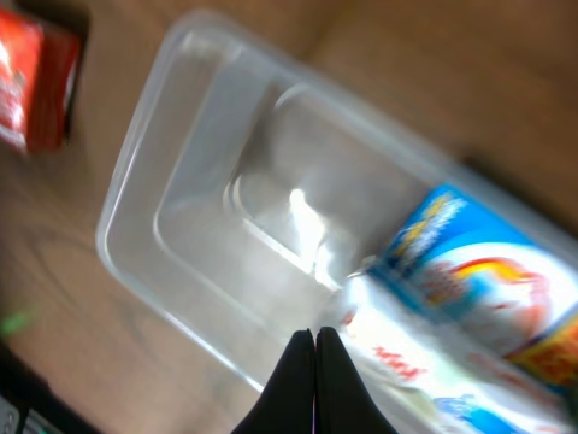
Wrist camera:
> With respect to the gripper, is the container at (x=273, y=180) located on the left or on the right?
Left
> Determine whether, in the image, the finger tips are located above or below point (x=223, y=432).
Above
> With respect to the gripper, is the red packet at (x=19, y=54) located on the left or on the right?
Left
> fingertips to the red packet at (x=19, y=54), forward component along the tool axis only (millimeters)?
190 mm
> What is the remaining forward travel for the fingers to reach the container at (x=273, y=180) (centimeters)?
17.0 cm
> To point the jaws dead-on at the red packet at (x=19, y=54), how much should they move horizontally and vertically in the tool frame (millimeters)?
186 mm to the left and 62 mm up
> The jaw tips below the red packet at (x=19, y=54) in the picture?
Yes
